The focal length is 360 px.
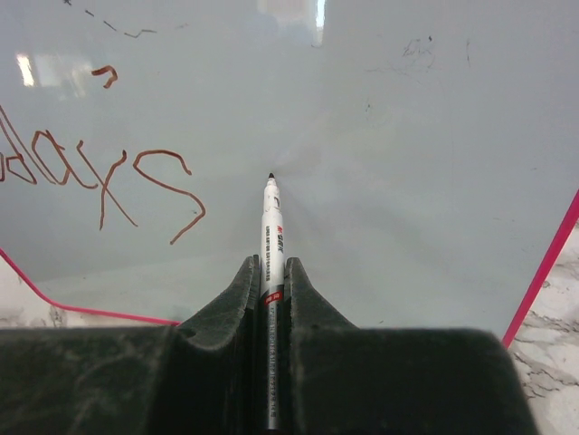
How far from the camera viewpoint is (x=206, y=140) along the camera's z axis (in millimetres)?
188

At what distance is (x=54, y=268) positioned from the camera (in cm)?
30.9

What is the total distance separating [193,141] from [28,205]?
16.0 cm

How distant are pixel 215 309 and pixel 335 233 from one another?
13.0cm

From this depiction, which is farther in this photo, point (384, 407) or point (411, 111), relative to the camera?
point (411, 111)

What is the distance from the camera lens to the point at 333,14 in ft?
0.460

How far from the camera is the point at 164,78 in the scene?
0.556 ft

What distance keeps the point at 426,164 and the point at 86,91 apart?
17.8 centimetres

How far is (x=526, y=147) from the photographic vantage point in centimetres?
15.8

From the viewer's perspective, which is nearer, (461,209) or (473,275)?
(461,209)

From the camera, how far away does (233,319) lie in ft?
0.277

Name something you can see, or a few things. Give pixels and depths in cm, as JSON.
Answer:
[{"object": "white marker", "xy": [272, 237], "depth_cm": 15.4}]

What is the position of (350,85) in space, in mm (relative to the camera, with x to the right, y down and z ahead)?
(26, -59, 156)

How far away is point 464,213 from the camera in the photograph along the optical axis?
0.186m

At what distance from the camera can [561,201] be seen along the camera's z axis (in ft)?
0.558

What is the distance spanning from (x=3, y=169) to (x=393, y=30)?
0.261m

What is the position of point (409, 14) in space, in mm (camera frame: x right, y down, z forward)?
(45, -79, 134)

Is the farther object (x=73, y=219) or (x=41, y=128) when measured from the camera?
(x=73, y=219)
